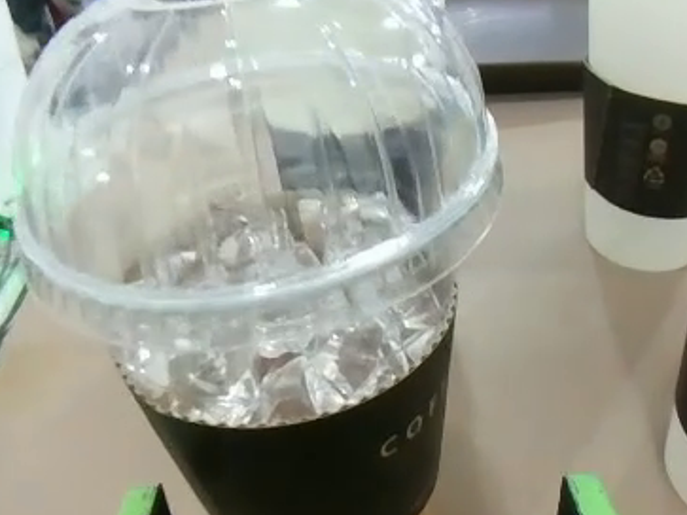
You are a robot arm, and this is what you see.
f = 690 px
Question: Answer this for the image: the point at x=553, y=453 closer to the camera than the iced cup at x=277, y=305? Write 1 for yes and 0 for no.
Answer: 0

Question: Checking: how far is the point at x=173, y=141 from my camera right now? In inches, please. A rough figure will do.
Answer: 4 in

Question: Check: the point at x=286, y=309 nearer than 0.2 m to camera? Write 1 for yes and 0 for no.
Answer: 1

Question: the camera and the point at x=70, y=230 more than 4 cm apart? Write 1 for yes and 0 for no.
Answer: 1

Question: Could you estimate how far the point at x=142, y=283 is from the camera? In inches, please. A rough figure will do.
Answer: 4 in

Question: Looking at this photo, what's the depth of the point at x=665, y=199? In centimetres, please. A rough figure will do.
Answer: 27 cm

